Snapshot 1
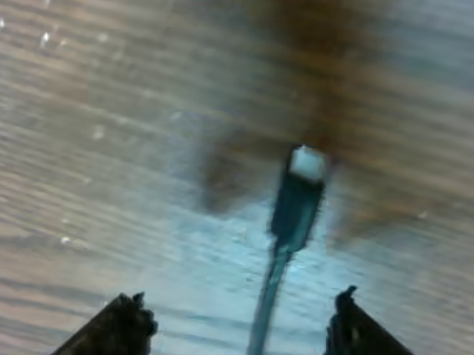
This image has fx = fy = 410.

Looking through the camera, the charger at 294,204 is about 4 in away.
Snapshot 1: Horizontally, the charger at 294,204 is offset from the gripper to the right.
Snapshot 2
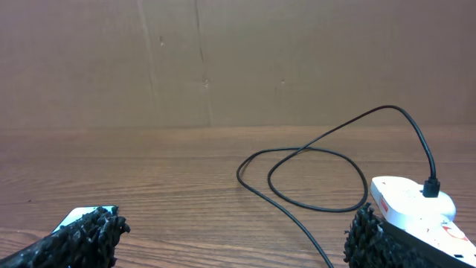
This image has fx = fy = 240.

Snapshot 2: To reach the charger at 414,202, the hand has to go right.
